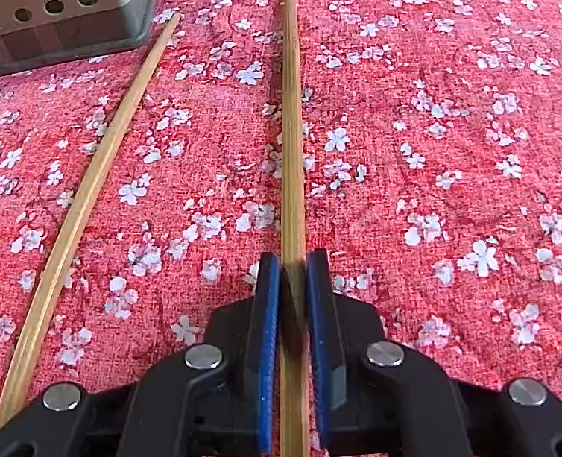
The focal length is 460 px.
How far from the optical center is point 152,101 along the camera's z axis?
175mm

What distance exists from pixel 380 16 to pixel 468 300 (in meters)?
0.142

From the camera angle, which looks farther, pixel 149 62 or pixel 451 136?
pixel 149 62

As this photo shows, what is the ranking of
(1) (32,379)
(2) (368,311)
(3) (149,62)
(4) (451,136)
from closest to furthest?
(2) (368,311)
(1) (32,379)
(4) (451,136)
(3) (149,62)

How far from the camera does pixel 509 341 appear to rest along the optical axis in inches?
4.51

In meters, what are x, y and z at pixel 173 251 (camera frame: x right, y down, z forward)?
(-0.033, 0.008, 0.140)

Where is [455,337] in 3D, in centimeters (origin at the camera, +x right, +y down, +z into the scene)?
(4.7, 3.1, 11.8)

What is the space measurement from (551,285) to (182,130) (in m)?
0.138

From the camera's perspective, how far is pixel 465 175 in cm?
14.5

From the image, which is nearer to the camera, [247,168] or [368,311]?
[368,311]

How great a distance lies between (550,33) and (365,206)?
14.4 centimetres

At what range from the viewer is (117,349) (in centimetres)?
12.4

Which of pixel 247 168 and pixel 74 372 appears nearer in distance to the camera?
pixel 74 372

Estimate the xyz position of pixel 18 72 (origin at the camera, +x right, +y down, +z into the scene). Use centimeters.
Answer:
(-13.7, -7.5, 20.0)

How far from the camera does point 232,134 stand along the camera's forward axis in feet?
0.535

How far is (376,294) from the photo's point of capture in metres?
0.127

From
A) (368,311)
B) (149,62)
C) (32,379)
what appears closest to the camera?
(368,311)

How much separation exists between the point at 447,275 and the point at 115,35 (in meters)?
0.177

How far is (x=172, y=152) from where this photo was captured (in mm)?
161

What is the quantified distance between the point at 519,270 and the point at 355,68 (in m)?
0.103

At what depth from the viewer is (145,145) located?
164 mm

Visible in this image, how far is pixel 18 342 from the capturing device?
124 mm

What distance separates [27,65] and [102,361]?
161 millimetres
